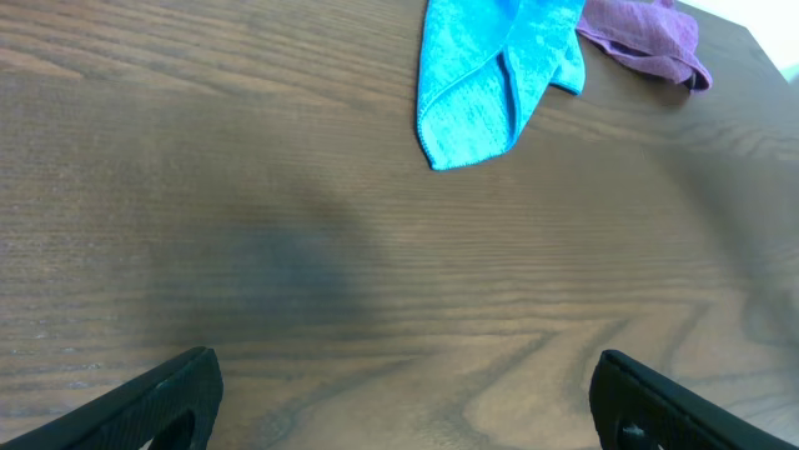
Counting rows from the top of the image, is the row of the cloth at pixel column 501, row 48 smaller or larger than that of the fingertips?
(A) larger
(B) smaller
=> (B) smaller
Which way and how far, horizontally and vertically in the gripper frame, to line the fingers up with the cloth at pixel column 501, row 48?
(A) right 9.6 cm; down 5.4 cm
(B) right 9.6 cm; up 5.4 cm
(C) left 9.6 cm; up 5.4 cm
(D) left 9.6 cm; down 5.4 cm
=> (B) right 9.6 cm; up 5.4 cm
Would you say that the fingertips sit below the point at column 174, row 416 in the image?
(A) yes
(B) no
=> (B) no
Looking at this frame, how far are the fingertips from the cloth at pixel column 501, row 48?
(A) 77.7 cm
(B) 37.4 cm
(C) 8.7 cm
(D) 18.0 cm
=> (B) 37.4 cm
